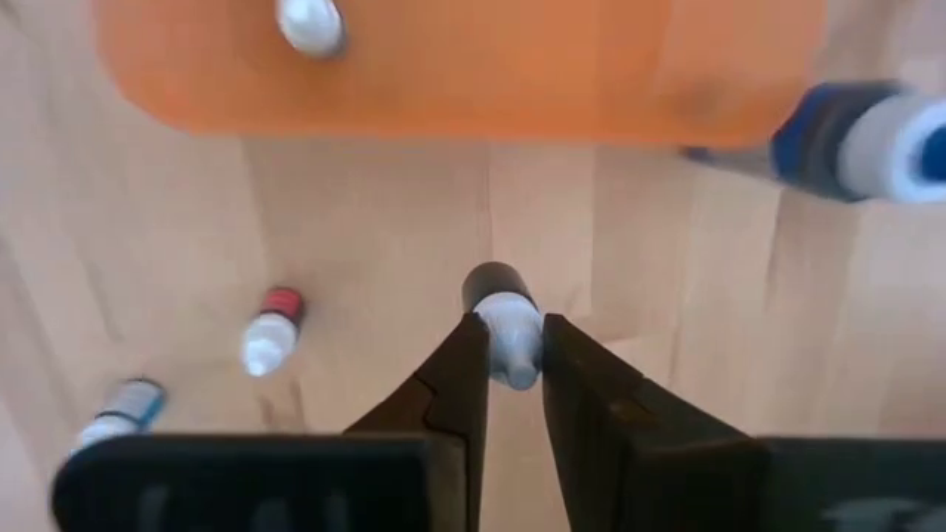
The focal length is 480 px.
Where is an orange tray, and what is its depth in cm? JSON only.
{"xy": [636, 71], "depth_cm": 19.4}
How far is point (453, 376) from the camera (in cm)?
7.6
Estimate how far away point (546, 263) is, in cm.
21.8
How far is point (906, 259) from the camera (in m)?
0.251
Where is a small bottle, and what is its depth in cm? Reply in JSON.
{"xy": [271, 337], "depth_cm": 17.3}
